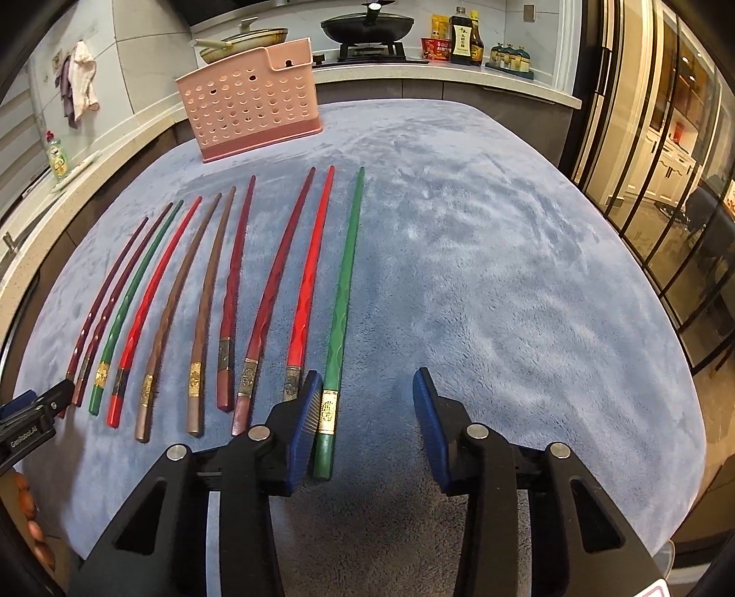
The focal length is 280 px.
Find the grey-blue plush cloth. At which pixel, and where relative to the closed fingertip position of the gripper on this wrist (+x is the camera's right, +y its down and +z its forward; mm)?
(483,276), offset (65, -56, 27)

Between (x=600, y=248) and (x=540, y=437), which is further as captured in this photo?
(x=600, y=248)

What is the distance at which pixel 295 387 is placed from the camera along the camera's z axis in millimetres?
122

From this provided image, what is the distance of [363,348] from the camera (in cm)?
13.5

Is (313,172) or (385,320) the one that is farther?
(313,172)

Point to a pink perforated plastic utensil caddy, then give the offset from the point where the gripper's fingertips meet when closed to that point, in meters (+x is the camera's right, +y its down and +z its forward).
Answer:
(251, 104), offset (-0.153, -0.300, 0.144)

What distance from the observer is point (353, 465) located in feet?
0.339

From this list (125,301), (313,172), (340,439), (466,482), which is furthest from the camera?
(313,172)

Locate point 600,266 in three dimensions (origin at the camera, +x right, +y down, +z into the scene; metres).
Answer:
(0.172, -0.032, 0.159)

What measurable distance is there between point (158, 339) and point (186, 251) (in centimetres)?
8.9

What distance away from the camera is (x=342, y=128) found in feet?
1.089

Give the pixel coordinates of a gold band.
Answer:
[328,412]

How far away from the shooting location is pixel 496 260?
0.164 metres

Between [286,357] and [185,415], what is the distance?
0.214 feet

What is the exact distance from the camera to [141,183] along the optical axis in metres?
0.342

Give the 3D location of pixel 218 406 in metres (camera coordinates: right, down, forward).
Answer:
(-0.072, 0.046, 0.116)

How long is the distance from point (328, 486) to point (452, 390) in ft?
0.221

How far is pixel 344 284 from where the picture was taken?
0.159 m

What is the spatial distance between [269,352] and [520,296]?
0.140 metres

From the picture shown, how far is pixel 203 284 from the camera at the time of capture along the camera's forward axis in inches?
6.70
